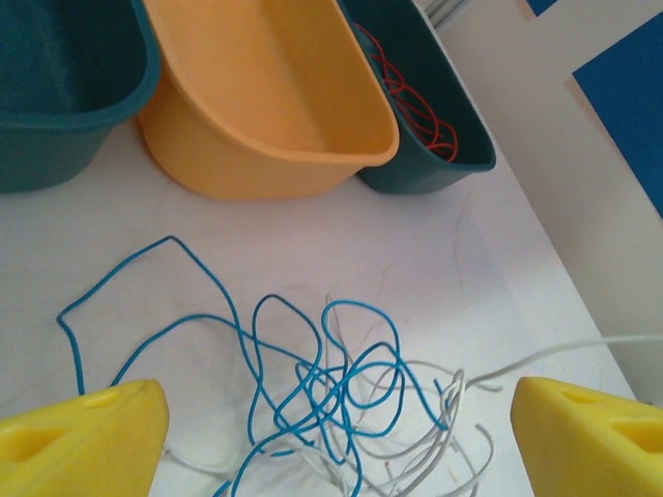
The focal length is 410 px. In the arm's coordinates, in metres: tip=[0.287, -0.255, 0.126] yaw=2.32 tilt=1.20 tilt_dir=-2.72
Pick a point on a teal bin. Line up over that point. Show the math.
Teal bin: at (81, 62)
Where the gripper would land: (161, 460)
Offset right in the picture ≈ -0.090 m
Offset up in the picture ≈ 0.163 m
Picture right, in the arm's axes = (cos(yaw), sin(yaw)) = (cos(2.32), sin(2.32)) = (-0.681, 0.732)
Picture up, in the arm's axes = (-sin(yaw), cos(yaw)) = (-0.732, -0.681)
Move = offset right · picture right + offset up · picture up = -0.090 · (-0.681, 0.732) + 0.163 · (-0.732, -0.681) = (-0.058, -0.177) m
Goal = tip + move = (0.287, -0.255) + (-0.058, -0.177) = (0.229, -0.432) m
Distance to move = √((-0.058)² + (-0.177)²) = 0.186 m
Lined up to begin with (within 0.02 m)? 0.186 ≥ 0.02, so no
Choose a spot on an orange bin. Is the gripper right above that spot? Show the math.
Orange bin: at (267, 108)
Where the gripper would land: (161, 460)
Offset right in the picture ≈ 0.016 m
Offset up in the picture ≈ 0.231 m
Picture right, in the arm's axes = (cos(yaw), sin(yaw)) = (cos(2.32), sin(2.32)) = (-0.681, 0.732)
Picture up, in the arm's axes = (-sin(yaw), cos(yaw)) = (-0.732, -0.681)
Move = offset right · picture right + offset up · picture up = 0.016 · (-0.681, 0.732) + 0.231 · (-0.732, -0.681) = (-0.180, -0.146) m
Goal = tip + move = (0.287, -0.255) + (-0.180, -0.146) = (0.107, -0.401) m
Distance to move = √((-0.180)² + (-0.146)²) = 0.232 m
Lined up (within 0.02 m)? 0.232 ≥ 0.02, so no
